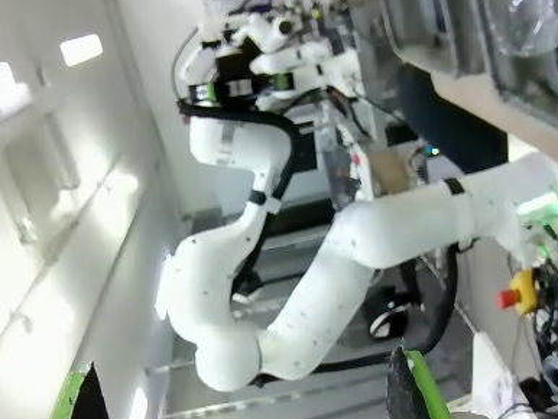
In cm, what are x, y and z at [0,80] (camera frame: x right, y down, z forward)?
(-163.2, -79.1, 276.8)

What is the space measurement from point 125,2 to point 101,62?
47.57 inches

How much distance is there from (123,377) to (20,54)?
2305mm

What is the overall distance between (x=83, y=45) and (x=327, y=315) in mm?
4219

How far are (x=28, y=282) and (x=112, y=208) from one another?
59.15 inches

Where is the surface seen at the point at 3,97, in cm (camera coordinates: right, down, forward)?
(-159.7, -67.7, 275.5)

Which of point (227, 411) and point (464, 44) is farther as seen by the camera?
point (227, 411)

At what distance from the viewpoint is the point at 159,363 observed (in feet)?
13.38

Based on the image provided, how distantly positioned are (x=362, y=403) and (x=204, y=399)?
1227mm

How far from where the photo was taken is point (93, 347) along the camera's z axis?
307.4 centimetres

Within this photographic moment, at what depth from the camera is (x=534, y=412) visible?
2.971 feet

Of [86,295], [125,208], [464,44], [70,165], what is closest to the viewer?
[464,44]

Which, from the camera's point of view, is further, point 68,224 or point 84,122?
point 84,122

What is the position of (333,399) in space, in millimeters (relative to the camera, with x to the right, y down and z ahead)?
(429, 1426, 3804)

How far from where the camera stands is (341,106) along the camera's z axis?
103.66 inches

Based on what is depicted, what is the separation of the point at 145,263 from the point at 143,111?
2030 millimetres

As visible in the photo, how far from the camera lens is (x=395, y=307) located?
153.42 inches

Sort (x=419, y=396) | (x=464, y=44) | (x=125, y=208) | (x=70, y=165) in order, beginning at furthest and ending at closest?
(x=125, y=208) → (x=70, y=165) → (x=464, y=44) → (x=419, y=396)

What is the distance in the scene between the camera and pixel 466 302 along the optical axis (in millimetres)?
4010

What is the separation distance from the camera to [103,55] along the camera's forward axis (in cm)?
476.4

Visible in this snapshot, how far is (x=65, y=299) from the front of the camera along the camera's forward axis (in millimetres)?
2869

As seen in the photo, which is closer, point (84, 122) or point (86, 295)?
point (86, 295)

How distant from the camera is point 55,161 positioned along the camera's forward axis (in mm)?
3266
